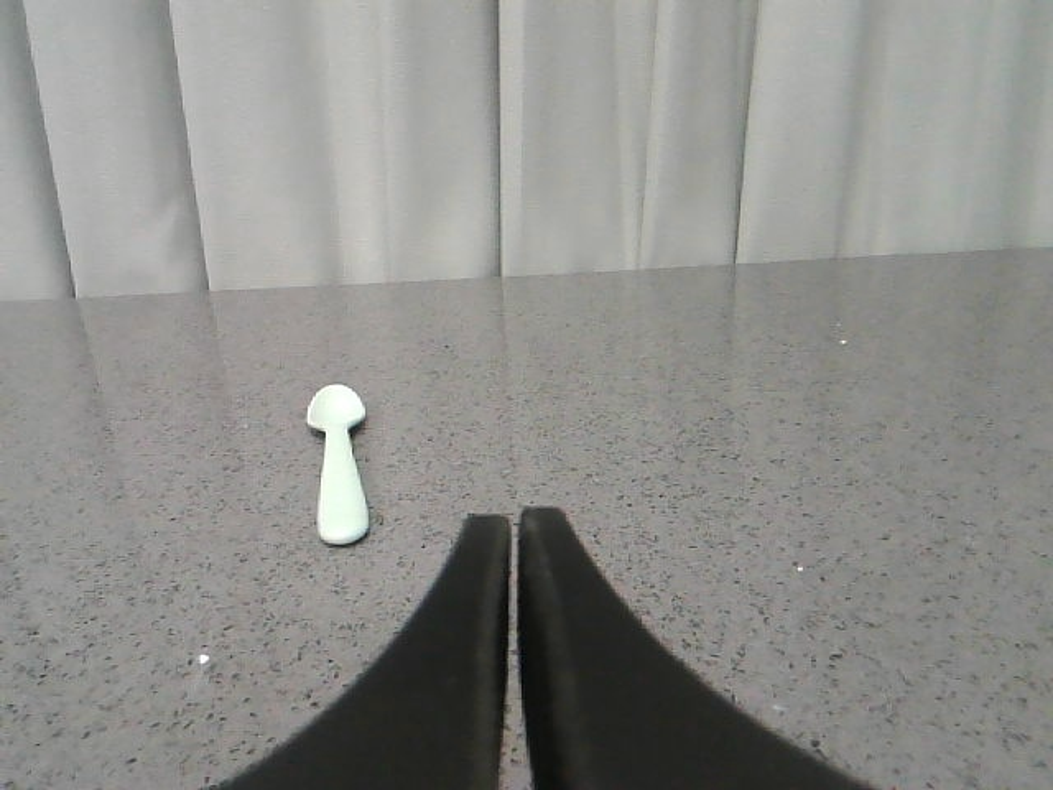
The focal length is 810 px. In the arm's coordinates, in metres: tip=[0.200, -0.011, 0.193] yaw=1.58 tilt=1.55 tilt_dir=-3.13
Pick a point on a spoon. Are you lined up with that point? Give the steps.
Spoon: at (338, 466)
Going straight down, the gripper lands: below the picture
Offset right in the picture ≈ -0.085 m
Offset up in the picture ≈ 0.247 m
Picture right, in the arm's axes = (cos(yaw), sin(yaw)) = (cos(1.58), sin(1.58)) = (-0.009, 1.000)
Picture up, in the arm's axes = (-sin(yaw), cos(yaw)) = (-1.000, -0.009)
Move = offset right × picture right + offset up × picture up = -0.085 × (-0.009, 1.000) + 0.247 × (-1.000, -0.009) = (-0.246, -0.087) m
Target = tip + move = (0.200, -0.011) + (-0.246, -0.087) = (-0.046, -0.098) m
Distance to move = √((-0.246)² + (-0.087)²) = 0.261 m
Lined up (within 0.02 m)? 0.261 ≥ 0.02, so no
